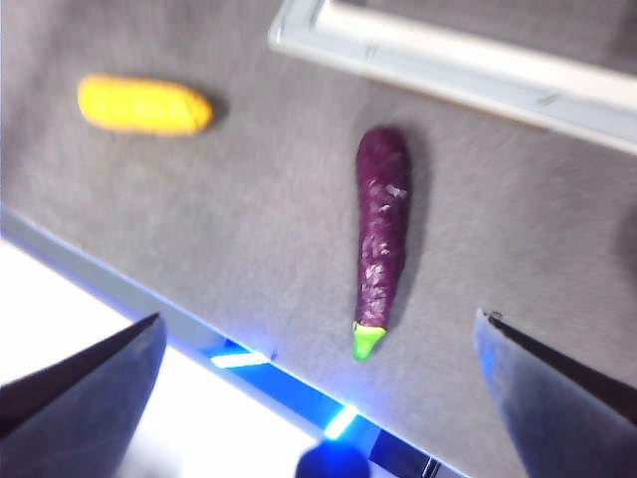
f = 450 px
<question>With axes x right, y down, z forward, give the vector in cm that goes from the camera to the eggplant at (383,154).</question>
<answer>(4.0, -5.8, 31.2)</answer>
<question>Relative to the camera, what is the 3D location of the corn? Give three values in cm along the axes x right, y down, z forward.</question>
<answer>(-17.7, -11.4, 38.4)</answer>
